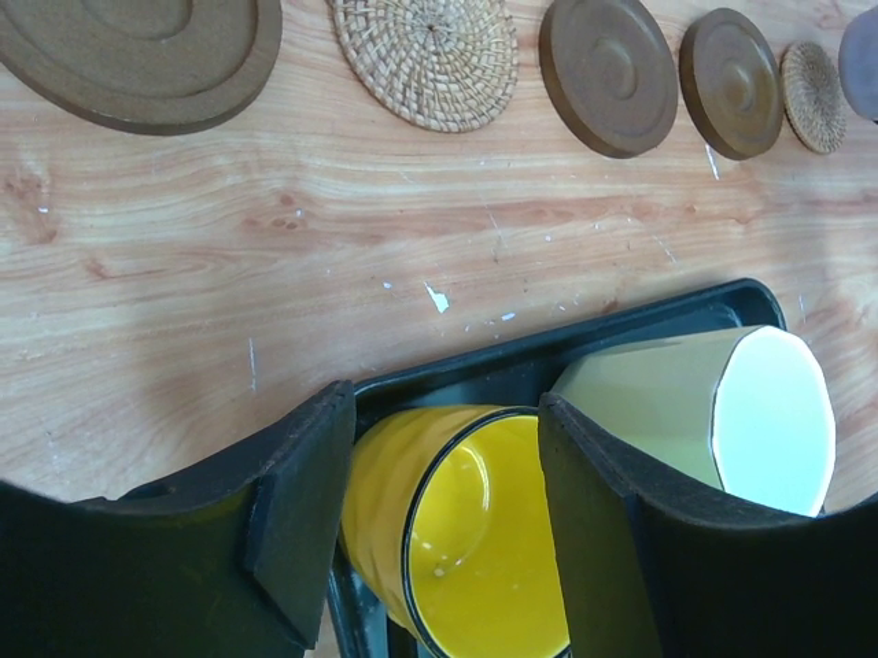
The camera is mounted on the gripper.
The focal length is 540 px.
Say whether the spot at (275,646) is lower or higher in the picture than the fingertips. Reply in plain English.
In the picture, the spot at (275,646) appears lower than the fingertips.
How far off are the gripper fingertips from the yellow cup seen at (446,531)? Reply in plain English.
Straight-line range from the fingertips to the yellow cup seen at (446,531): 119 millimetres.
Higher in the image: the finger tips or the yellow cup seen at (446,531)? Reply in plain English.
In the image, the finger tips appear higher than the yellow cup seen at (446,531).
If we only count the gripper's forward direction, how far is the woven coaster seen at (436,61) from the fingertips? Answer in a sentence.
The gripper's remaining advance to be level with the woven coaster seen at (436,61) is 198 millimetres.
